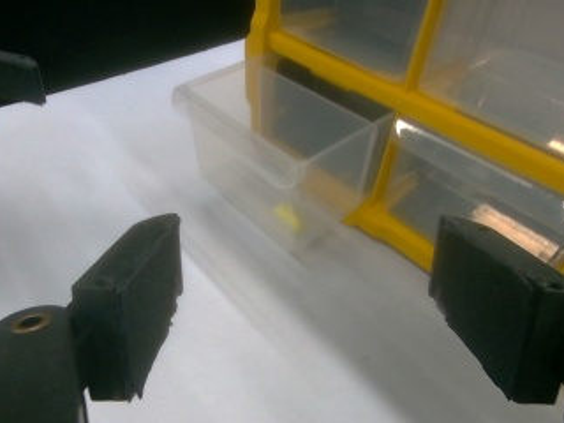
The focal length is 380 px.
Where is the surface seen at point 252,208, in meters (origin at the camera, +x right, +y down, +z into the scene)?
(-0.022, -0.002, 0.294)

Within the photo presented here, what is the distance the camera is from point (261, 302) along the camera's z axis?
0.262 meters

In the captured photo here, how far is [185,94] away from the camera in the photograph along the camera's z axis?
0.824 ft

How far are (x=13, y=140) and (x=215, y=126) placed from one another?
269 mm

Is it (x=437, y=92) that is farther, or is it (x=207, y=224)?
(x=207, y=224)

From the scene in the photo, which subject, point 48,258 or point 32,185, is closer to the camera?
point 48,258

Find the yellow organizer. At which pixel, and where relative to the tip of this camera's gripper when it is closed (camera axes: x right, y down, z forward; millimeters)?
[515,133], offset (118, -48, 92)

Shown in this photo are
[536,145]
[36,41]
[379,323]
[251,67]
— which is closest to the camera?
[536,145]

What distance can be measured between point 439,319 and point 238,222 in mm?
164

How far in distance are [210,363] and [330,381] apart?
0.072 meters

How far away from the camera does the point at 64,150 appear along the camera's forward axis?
36.8 cm

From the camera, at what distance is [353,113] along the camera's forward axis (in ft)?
0.826

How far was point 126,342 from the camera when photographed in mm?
65

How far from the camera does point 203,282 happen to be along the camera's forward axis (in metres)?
0.270

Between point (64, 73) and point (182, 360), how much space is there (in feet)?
1.316

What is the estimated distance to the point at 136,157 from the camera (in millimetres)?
366

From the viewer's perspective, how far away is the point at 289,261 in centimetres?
28.9

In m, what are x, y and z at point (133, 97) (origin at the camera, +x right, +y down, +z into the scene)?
(-0.176, -0.134, 0.445)
